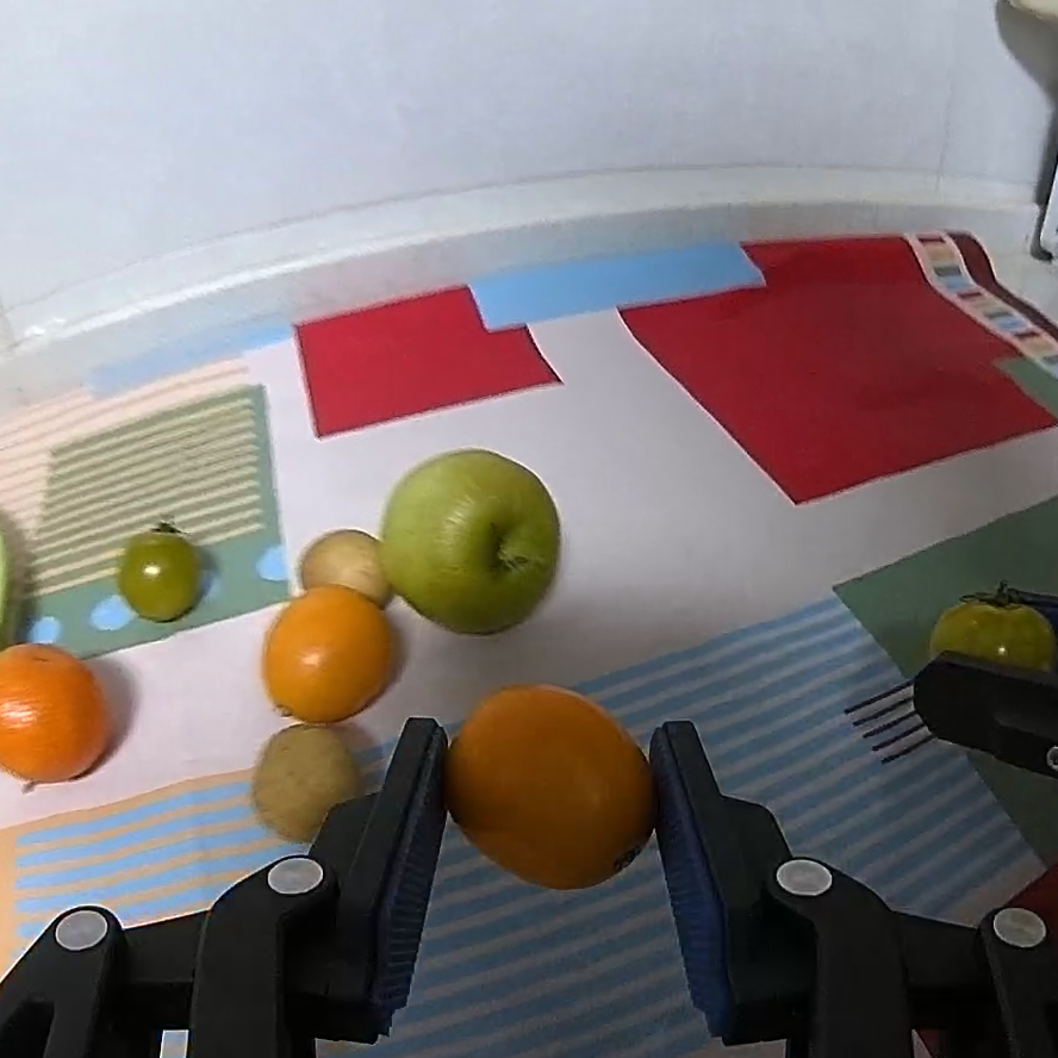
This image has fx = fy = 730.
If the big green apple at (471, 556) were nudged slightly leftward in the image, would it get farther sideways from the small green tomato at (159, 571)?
no
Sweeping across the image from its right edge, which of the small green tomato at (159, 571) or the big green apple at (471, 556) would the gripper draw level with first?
the big green apple
